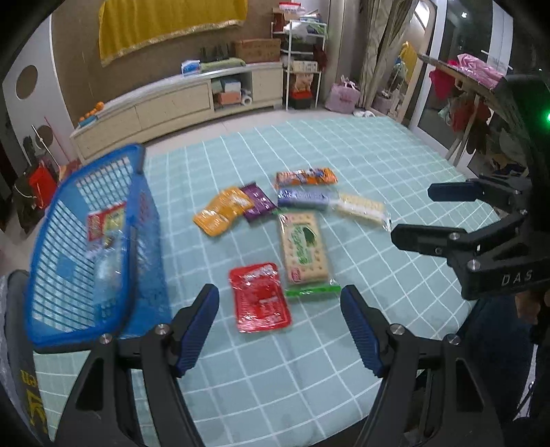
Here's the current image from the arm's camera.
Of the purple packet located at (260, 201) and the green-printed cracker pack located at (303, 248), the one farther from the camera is the purple packet.
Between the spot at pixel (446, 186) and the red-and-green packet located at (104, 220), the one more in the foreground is the spot at pixel (446, 186).
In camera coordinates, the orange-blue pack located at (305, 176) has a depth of 34.4 cm.
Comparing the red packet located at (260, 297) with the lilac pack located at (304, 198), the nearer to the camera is the red packet.
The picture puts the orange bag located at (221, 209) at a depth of 30.9 cm.
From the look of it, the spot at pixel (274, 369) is 18.8 cm from the camera.
